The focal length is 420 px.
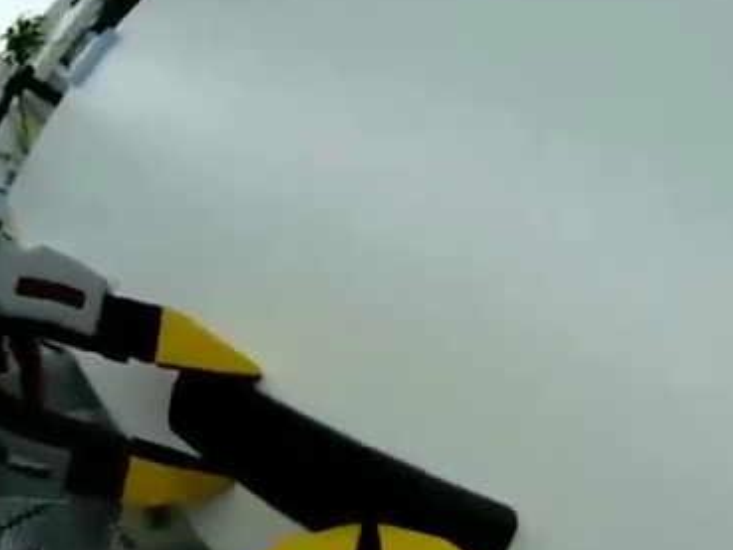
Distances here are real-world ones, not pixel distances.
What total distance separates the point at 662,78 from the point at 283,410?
22.2cm

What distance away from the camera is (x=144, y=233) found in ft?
0.812

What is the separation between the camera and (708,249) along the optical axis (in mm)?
115

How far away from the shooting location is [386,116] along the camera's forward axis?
0.194 metres

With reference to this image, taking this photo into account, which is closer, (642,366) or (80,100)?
(642,366)

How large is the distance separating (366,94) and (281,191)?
0.224ft

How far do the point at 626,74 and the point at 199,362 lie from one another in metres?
0.222

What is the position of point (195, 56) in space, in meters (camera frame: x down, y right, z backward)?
(-0.203, -0.152, -0.323)

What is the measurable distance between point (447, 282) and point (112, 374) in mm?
200

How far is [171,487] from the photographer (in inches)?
5.24

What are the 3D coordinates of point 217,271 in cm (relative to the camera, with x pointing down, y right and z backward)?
(-0.3, -7.5, -20.3)

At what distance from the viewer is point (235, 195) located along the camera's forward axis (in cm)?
21.9

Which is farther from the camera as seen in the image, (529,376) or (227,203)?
(227,203)

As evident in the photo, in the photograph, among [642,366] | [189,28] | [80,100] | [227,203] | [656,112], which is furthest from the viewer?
[80,100]

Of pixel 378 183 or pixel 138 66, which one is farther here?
pixel 138 66

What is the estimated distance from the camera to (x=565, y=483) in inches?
4.35

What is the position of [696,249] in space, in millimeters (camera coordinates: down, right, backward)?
(-13, 118, -117)

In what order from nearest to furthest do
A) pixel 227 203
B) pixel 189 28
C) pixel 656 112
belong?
1. pixel 656 112
2. pixel 227 203
3. pixel 189 28

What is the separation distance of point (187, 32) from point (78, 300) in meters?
0.371

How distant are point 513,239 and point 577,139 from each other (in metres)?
0.054

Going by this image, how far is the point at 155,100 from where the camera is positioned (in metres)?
0.322

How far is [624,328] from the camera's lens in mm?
120

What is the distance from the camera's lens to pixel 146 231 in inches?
9.71
